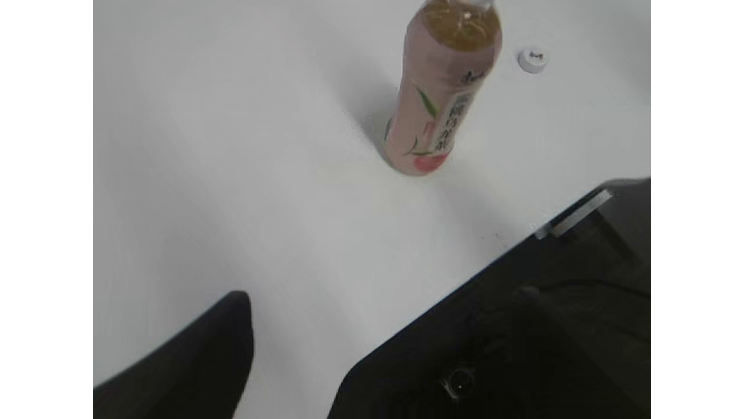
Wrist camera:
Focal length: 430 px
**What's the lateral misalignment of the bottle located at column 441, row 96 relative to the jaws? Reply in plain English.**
Looks like 1.7 inches to the right.

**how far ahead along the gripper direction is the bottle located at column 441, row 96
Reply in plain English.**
Estimated 7.6 inches.

